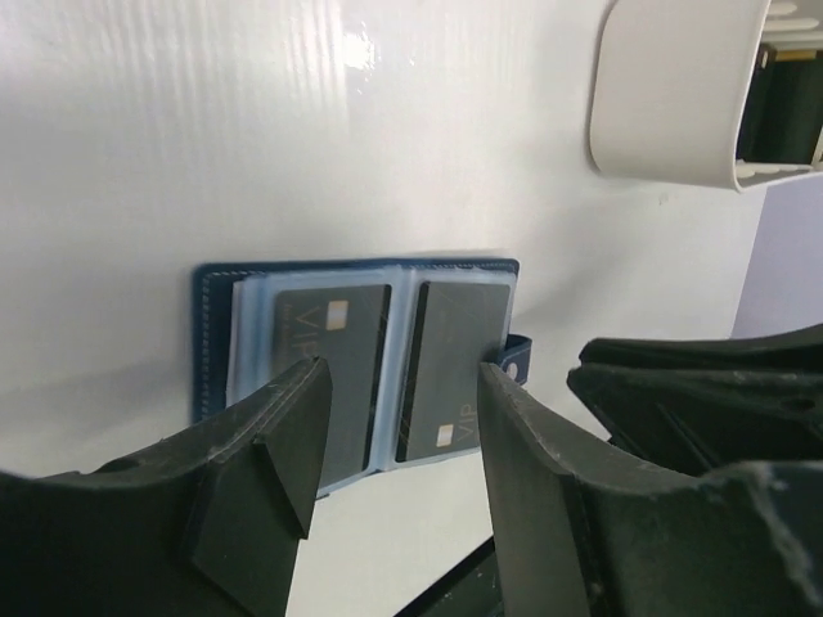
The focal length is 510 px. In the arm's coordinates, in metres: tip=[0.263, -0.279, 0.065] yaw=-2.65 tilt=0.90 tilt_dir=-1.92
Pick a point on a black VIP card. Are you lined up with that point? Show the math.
Black VIP card: pixel (461, 315)
Going straight down, the gripper lands at: (302, 319)
Gap right in the picture ≈ 0.079 m
Gap up in the picture ≈ -0.016 m
Picture right, in the arm's axes = (cos(yaw), sin(yaw)) = (cos(-2.65), sin(-2.65)) = (-0.882, -0.472)
Picture up, in the arm's axes = (-sin(yaw), cos(yaw)) = (0.472, -0.882)
Move = gap right × picture right + gap up × picture up = 0.079 × (-0.882, -0.472) + (-0.016) × (0.472, -0.882) = (-0.077, -0.023) m
Goal = tip + move = (0.263, -0.279) + (-0.077, -0.023) = (0.186, -0.302) m
Distance to move = √((-0.077)² + (-0.023)²) = 0.080 m
Lined up (within 0.02 m)? 0.080 ≥ 0.02, so no
